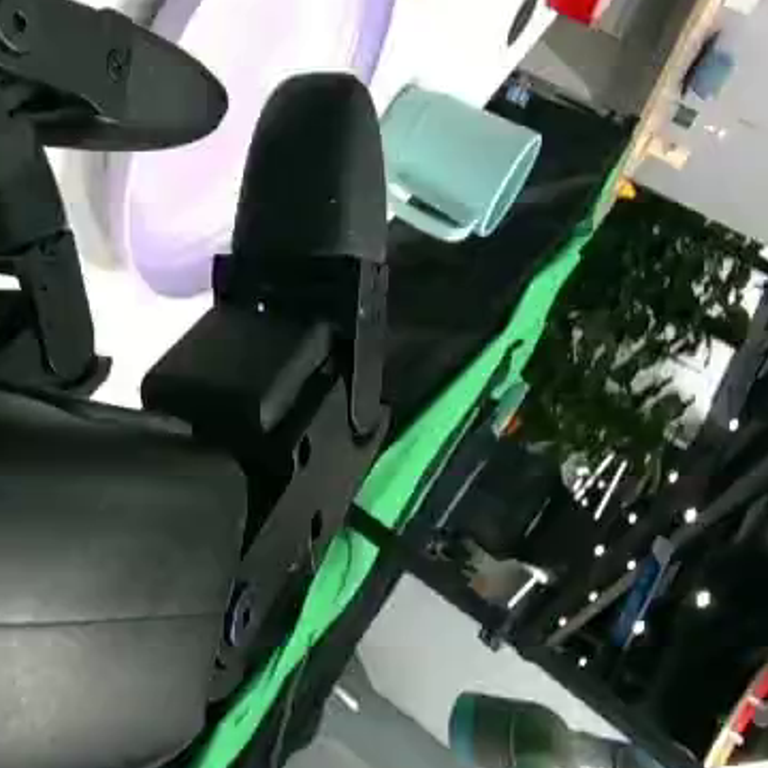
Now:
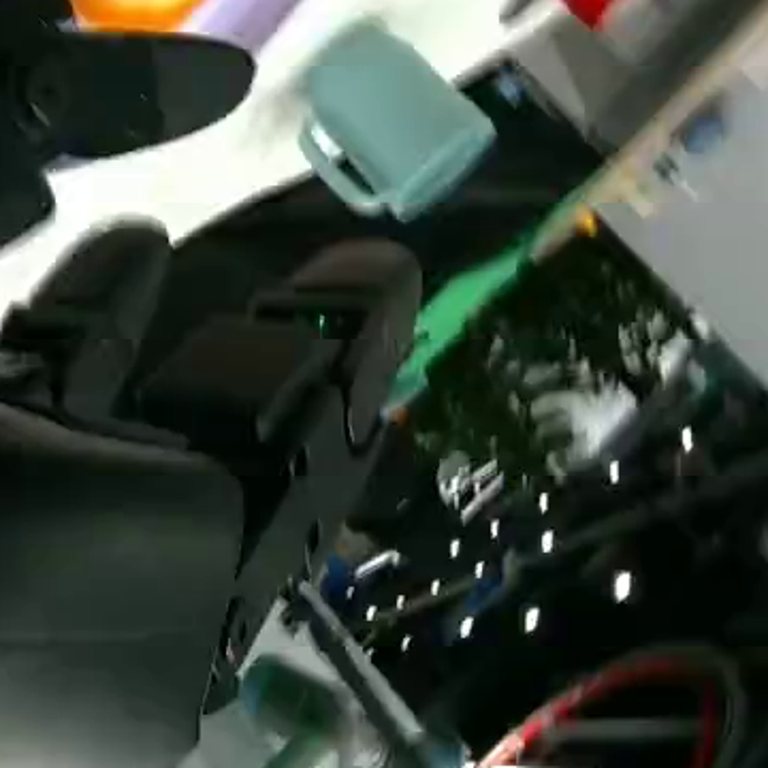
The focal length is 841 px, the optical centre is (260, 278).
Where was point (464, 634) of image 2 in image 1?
[639, 632]
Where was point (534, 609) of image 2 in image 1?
[703, 591]
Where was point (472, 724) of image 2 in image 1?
[682, 728]
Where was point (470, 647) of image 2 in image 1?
[650, 650]
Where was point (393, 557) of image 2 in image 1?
[541, 578]
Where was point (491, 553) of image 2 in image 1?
[637, 544]
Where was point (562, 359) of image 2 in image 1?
[645, 331]
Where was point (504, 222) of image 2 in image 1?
[558, 216]
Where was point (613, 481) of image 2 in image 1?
[736, 435]
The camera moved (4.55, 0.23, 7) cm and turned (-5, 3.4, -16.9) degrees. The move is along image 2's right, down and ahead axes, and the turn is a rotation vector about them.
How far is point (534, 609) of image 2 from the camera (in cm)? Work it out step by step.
Same point in image 1: (703, 591)
Lens distortion: small
Corrected for the turn = (703, 591) rotated by (5, -3.4, 16.9) degrees = (536, 604)
Disparity in y = 604 - 609 = -5 px, too small to triangulate
Depth by eye ≈ 416.8 cm
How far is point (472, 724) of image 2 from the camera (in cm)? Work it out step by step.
Same point in image 1: (682, 728)
Lens distortion: too large to triangulate
Depth by eye ≈ 416.6 cm
